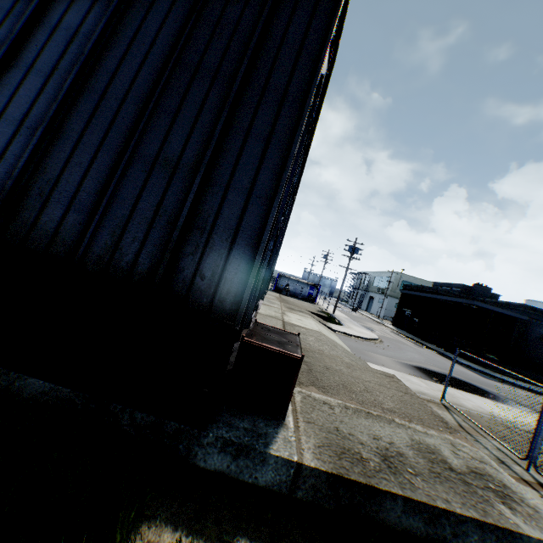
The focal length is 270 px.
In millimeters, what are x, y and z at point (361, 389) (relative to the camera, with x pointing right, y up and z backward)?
(2559, -3384, -7762)

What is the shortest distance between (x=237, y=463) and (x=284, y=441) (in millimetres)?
785

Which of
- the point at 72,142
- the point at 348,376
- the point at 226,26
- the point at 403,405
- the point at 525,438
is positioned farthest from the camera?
the point at 525,438

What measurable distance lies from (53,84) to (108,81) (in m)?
1.01

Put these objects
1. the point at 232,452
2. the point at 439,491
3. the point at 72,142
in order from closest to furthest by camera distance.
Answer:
the point at 232,452 < the point at 439,491 < the point at 72,142

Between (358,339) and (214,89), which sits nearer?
(214,89)

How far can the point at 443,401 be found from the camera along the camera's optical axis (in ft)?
35.5

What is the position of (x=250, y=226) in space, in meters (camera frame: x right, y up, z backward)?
(-0.36, 0.78, -4.73)

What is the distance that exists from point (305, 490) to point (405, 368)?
1412cm

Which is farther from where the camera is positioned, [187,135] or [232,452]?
[187,135]

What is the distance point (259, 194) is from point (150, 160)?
2.07 meters

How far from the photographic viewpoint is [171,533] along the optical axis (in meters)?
3.11

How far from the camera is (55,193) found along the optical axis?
4.69 metres

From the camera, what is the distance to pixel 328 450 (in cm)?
441

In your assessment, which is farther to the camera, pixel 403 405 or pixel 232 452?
pixel 403 405

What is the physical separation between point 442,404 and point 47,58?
1525 cm

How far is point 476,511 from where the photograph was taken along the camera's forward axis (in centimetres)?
403

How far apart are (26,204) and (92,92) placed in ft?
8.04

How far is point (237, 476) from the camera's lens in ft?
13.0

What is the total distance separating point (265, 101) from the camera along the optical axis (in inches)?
209

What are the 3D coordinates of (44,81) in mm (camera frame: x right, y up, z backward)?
(-4320, 3626, -5168)

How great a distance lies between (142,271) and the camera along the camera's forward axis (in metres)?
4.47

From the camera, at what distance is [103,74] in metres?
5.26
